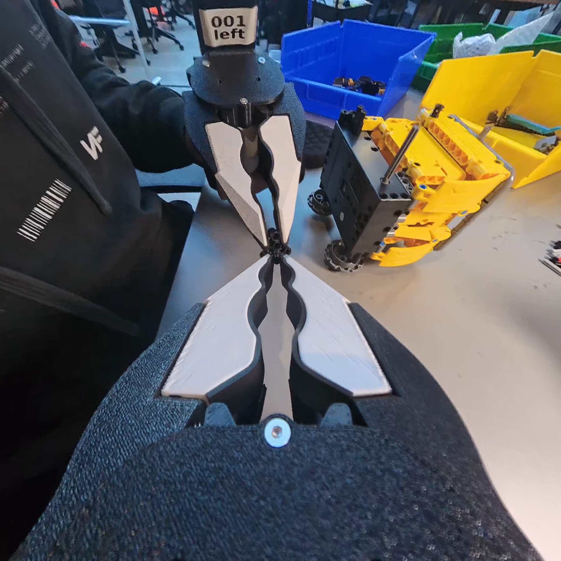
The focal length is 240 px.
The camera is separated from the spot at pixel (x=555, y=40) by 55.4 cm.
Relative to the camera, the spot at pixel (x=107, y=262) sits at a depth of 18.8 cm.
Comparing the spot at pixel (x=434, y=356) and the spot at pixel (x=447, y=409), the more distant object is the spot at pixel (x=434, y=356).
